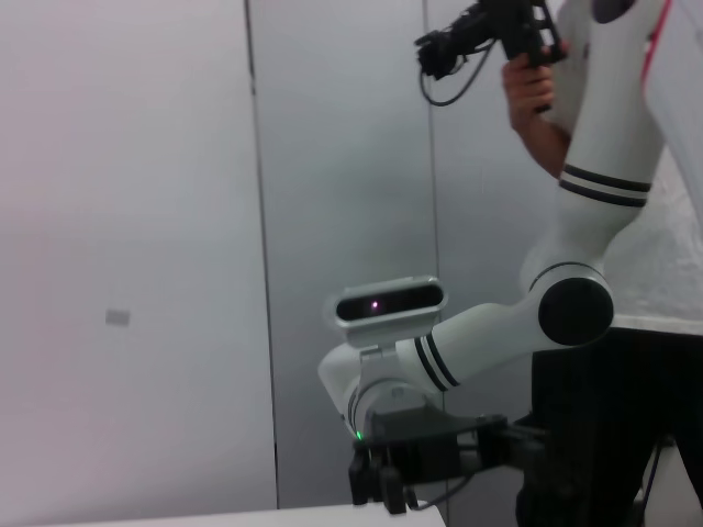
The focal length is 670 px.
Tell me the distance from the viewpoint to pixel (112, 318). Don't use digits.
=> Eight hundred fifty-nine millimetres.
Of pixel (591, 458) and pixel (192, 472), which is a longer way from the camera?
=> Pixel (591, 458).
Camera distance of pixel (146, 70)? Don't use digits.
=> Eight hundred fifty-four millimetres.
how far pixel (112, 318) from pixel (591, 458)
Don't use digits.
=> Seven hundred eighty-three millimetres.
